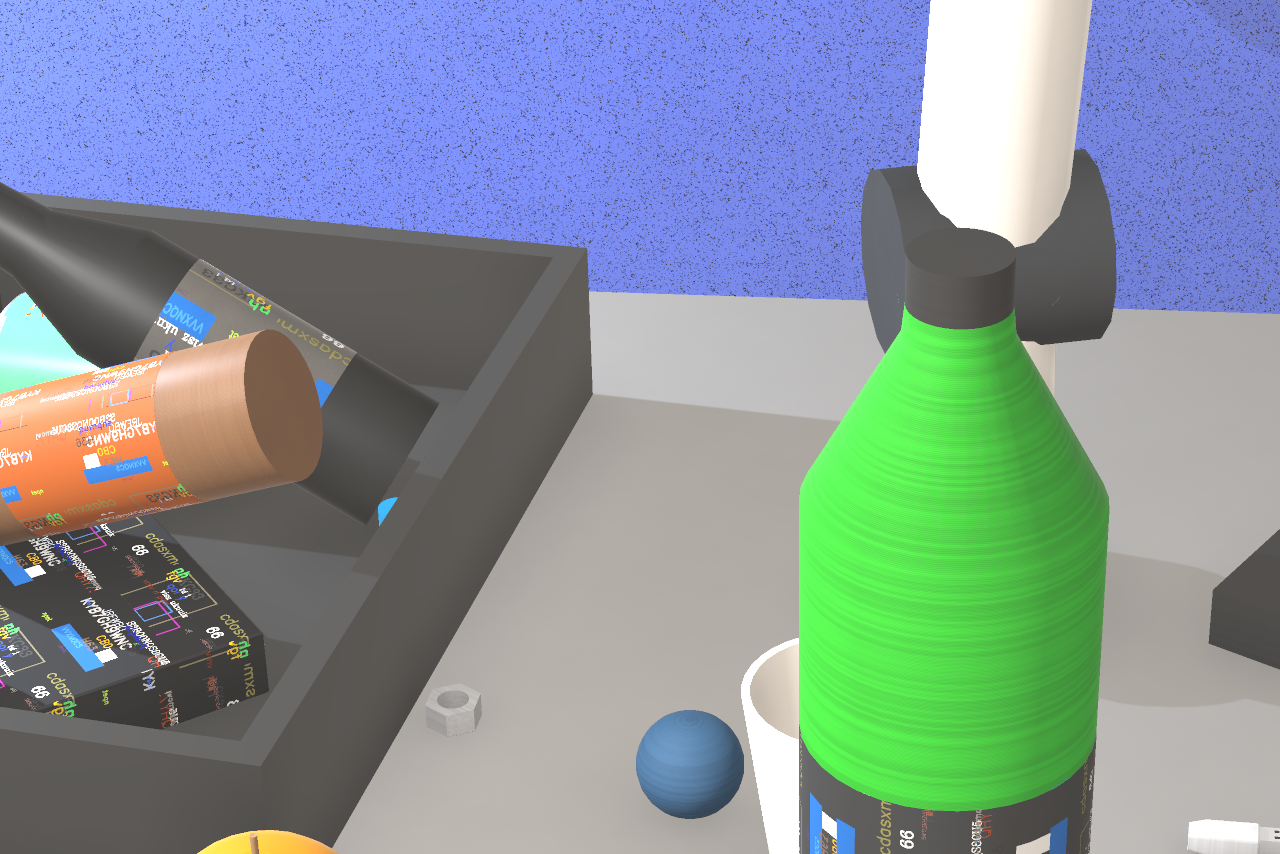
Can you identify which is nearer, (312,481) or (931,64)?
(931,64)

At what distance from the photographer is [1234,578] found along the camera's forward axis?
121.3 centimetres

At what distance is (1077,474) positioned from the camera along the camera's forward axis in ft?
2.798

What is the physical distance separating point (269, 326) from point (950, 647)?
18.74 inches

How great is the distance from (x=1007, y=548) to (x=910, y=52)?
95.3 cm

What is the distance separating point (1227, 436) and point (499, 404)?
0.333 metres

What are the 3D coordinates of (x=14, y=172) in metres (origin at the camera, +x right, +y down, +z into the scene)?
(-0.380, -0.155, 1.864)

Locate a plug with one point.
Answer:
(1232,838)

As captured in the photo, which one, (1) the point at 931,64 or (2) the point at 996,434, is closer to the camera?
(2) the point at 996,434

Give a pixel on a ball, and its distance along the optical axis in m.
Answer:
(690, 764), 1.104 m

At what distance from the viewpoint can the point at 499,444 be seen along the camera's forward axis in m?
1.270

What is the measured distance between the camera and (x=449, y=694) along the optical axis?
1187 millimetres

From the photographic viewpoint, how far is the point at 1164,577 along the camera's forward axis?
126.1 cm

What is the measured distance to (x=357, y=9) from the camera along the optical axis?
5.850 ft

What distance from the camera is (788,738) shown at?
1.033 meters

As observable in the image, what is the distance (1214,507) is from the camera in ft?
4.291

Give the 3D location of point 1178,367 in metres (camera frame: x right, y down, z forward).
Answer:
(0.249, -0.027, 1.415)

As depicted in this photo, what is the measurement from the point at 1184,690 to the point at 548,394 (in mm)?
312

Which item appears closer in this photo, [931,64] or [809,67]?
[931,64]
